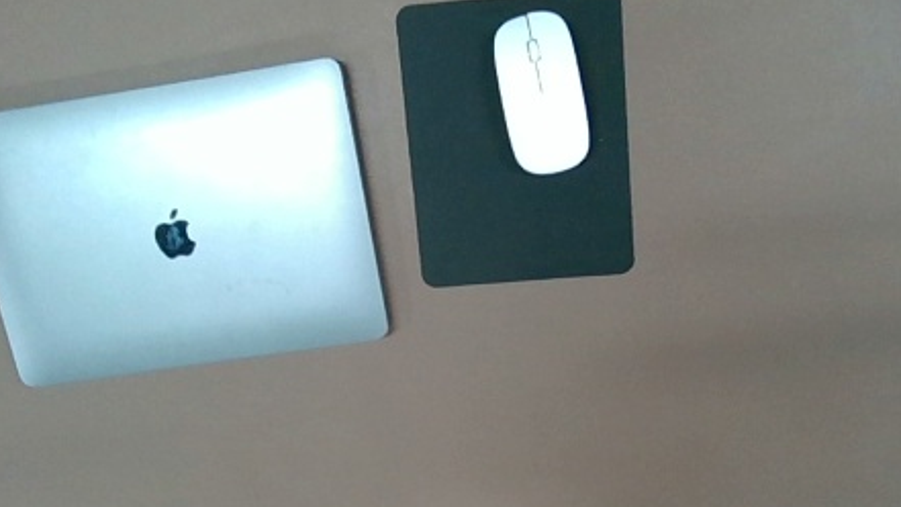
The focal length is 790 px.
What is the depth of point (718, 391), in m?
0.634
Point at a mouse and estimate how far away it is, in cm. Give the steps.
Pixel: (536, 60)
Edges: (526, 12), (558, 173)
Apparent size = √((558 - 526)² + (173 - 12)²) = 164 px
Actual size ≈ 11.5 cm
Depth = focal length · actual size / apparent size = 790 · 11.5 / 164 = 55.4 cm
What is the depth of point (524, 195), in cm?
60.5
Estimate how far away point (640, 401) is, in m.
0.636
